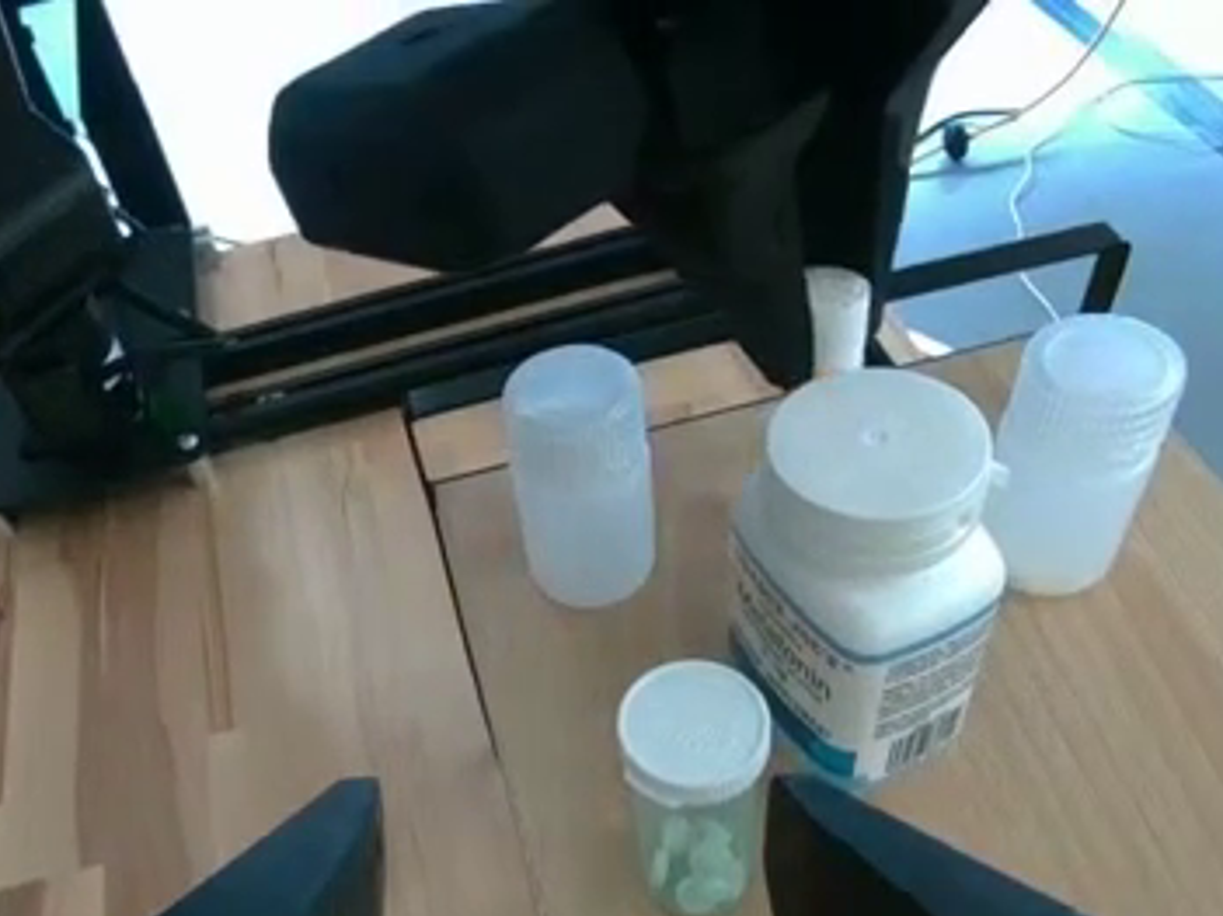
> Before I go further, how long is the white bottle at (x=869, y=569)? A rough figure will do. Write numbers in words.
Eighty-six millimetres.
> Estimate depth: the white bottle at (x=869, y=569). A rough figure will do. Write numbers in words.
Two hundred one millimetres.
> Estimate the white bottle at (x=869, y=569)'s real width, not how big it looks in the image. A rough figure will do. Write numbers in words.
Fifty millimetres.
